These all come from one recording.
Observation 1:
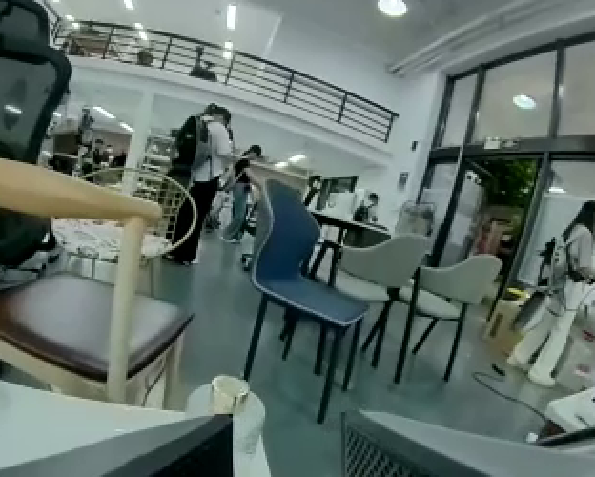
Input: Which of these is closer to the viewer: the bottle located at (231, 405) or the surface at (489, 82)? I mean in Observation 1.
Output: the bottle located at (231, 405)
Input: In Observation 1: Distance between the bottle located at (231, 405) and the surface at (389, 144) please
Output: 23.1 feet
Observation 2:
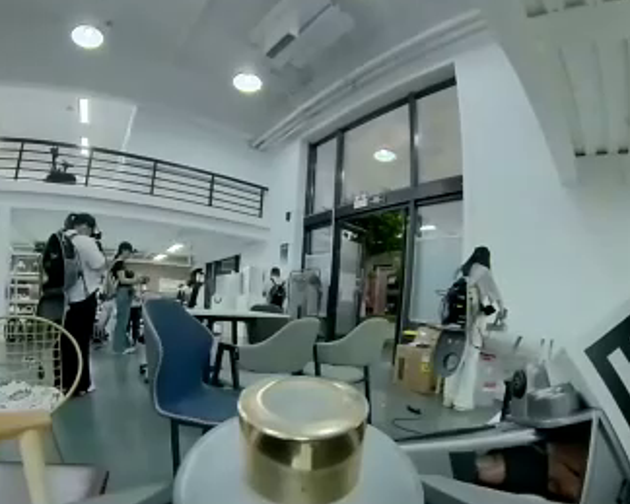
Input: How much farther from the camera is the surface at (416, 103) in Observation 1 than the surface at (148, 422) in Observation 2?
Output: 14.5 feet
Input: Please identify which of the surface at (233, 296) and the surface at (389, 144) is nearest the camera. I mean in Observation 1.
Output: the surface at (233, 296)
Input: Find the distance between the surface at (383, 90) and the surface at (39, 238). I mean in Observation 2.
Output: 21.5 feet
